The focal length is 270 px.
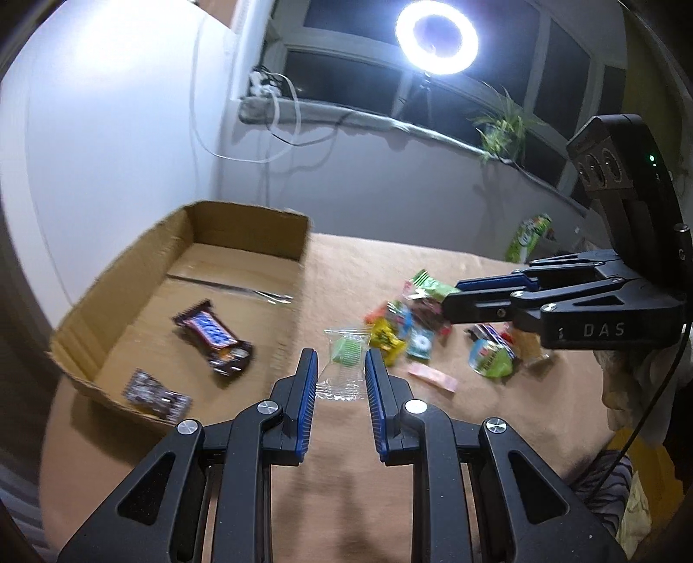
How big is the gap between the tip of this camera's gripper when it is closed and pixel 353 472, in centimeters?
9.6

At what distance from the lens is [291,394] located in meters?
0.09

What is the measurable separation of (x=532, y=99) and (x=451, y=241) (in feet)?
4.81

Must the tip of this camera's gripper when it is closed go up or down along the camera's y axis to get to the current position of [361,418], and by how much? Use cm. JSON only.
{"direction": "down", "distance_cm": 6.6}

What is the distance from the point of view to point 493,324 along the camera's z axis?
0.32 meters

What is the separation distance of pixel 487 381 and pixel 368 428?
5.67 inches

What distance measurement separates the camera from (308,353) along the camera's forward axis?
0.11 meters

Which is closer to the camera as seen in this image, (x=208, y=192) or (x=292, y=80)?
(x=208, y=192)

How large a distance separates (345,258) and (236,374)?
0.22 m

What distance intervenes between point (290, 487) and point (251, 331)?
0.14 meters

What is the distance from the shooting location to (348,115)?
2.024ft

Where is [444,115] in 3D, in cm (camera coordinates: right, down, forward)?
(32.9, -55.3, 68.0)

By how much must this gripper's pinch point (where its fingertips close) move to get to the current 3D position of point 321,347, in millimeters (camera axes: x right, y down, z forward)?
(-18, 20, 108)

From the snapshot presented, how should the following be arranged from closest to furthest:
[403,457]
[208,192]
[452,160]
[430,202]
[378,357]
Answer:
[403,457] < [378,357] < [208,192] < [452,160] < [430,202]

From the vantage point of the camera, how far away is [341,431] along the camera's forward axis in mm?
178

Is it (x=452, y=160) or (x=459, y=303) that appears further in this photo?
(x=452, y=160)

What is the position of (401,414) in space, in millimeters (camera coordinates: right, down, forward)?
(19, 39, 75)

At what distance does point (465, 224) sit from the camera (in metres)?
0.87

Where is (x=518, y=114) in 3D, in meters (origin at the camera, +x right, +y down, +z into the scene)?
(0.623, -0.615, 0.635)

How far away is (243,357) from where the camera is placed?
195 mm

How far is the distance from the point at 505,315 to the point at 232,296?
0.24m

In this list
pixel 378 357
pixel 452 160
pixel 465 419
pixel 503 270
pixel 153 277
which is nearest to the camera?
pixel 378 357

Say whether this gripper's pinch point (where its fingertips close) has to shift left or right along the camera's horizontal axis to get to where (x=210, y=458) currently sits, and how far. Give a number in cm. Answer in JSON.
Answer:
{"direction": "left", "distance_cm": 3.9}

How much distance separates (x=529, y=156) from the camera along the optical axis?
1389 millimetres

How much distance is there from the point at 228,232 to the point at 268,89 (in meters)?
0.62

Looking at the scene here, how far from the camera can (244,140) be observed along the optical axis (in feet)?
2.04

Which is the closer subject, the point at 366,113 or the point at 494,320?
the point at 494,320
